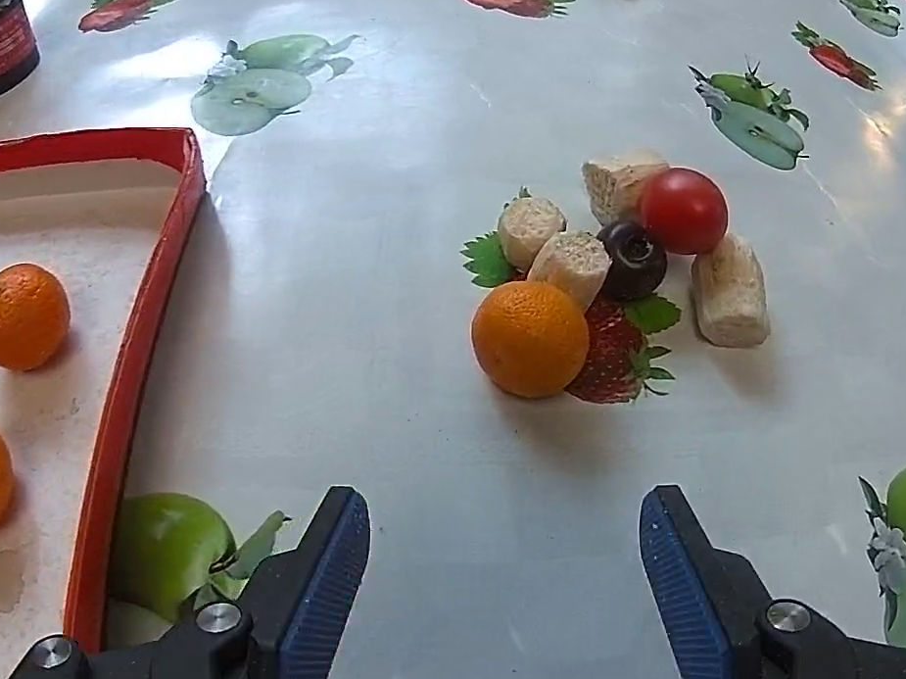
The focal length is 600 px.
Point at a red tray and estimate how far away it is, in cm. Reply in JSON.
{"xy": [142, 328], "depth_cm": 15.7}
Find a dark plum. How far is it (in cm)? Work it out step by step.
Location: (632, 260)
Endpoints: (629, 220), (638, 299)
Size in pixels = sqrt((638 - 629)**2 + (299 - 220)**2) = 80 px
Physical size ~ 2.8 cm
Depth = focal length * physical size / size in pixels = 600 * 2.8 / 80 = 21.0 cm
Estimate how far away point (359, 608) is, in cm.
14.8
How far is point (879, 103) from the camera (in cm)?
36.2
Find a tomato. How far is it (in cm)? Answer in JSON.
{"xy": [683, 211], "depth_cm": 19.7}
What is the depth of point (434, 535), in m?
0.162
